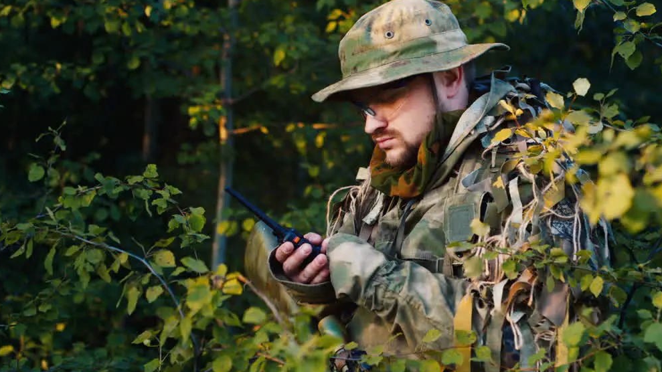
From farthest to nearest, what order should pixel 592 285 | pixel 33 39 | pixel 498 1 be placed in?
pixel 33 39, pixel 498 1, pixel 592 285

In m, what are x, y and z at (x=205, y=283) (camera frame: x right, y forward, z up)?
(-0.30, 2.25, -0.23)

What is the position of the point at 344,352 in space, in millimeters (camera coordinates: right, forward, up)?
(44, 3142, -543)

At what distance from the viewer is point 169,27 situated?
633 centimetres

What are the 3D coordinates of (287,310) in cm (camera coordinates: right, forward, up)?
(-15, 322, -42)

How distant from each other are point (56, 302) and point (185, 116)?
335 centimetres

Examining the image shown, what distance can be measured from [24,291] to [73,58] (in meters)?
1.78

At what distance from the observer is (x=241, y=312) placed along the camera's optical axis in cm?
653

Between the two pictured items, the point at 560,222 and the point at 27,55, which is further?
the point at 27,55

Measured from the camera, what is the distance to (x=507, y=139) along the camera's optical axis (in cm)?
308

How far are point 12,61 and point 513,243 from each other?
170 inches

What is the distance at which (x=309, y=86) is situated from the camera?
20.9ft

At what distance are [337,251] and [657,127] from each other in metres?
1.11

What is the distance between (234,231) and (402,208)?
2368mm

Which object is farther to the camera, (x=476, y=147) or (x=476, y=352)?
(x=476, y=147)

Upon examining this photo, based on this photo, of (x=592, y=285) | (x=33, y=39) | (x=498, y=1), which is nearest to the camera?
(x=592, y=285)

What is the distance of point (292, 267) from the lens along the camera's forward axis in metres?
3.11

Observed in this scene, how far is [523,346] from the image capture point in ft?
8.98

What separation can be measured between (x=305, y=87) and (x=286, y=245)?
3.19m

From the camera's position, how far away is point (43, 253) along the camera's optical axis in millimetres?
5761

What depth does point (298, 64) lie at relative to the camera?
629 cm

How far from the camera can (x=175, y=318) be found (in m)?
2.40

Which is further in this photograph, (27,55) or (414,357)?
(27,55)
